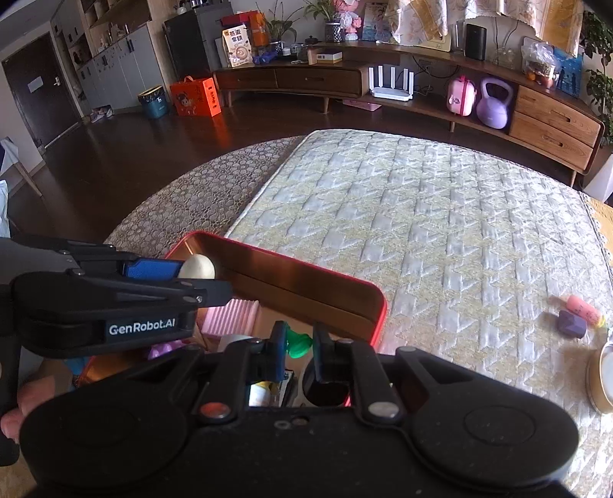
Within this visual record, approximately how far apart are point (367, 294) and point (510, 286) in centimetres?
17.2

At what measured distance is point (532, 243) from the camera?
0.260 meters

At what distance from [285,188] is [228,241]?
16.3cm

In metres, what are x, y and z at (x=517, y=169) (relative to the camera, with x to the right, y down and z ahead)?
(0.354, -0.150, 0.350)

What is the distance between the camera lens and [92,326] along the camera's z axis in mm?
81

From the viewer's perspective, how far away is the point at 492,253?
0.855 ft

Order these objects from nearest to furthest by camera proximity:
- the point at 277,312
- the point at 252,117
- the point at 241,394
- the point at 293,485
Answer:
the point at 293,485 < the point at 241,394 < the point at 277,312 < the point at 252,117

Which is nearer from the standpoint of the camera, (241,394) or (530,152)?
(241,394)

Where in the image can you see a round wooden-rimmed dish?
(603,377)

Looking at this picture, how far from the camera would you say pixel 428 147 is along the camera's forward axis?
0.387 metres

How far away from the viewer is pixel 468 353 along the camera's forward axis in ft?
0.663

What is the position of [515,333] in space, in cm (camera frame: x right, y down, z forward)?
(19.7, 6.6, 20.2)

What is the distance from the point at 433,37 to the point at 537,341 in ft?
5.335

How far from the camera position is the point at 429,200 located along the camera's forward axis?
1.063 feet

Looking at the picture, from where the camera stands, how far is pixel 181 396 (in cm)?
6.3

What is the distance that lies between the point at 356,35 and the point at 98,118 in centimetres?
376.8

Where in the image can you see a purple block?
(572, 323)

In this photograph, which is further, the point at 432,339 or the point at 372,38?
the point at 372,38

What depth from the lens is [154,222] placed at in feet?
1.220
